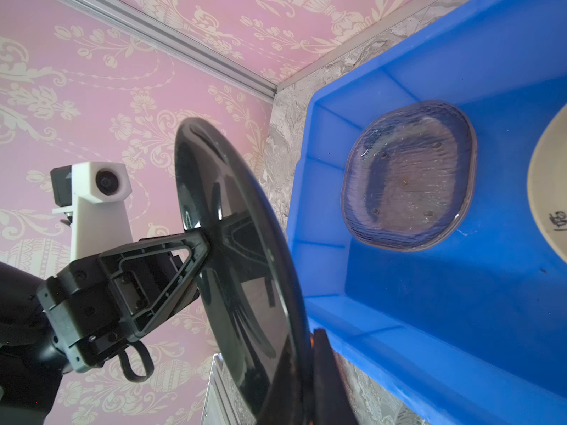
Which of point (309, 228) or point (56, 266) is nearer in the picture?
point (309, 228)

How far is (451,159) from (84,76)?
26.08 inches

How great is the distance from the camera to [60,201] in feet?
0.69

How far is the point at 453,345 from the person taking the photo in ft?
0.65

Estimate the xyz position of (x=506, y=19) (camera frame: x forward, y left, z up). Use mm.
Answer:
(135, -140, 113)

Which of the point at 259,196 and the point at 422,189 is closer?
the point at 259,196

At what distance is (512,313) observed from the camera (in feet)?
0.55

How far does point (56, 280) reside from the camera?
0.18 metres

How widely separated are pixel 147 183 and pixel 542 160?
65.9cm

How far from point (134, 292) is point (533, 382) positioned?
293 millimetres

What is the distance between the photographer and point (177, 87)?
588 millimetres

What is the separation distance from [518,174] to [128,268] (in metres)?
0.31

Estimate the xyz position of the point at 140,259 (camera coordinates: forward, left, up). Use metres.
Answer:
(0.200, 0.111, -0.035)

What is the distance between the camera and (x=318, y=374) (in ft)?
0.22

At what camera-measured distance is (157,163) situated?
588 mm

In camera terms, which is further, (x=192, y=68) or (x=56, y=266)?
(x=192, y=68)

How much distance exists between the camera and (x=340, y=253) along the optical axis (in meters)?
0.31

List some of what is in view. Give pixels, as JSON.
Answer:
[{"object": "translucent glass plate", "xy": [409, 176]}]
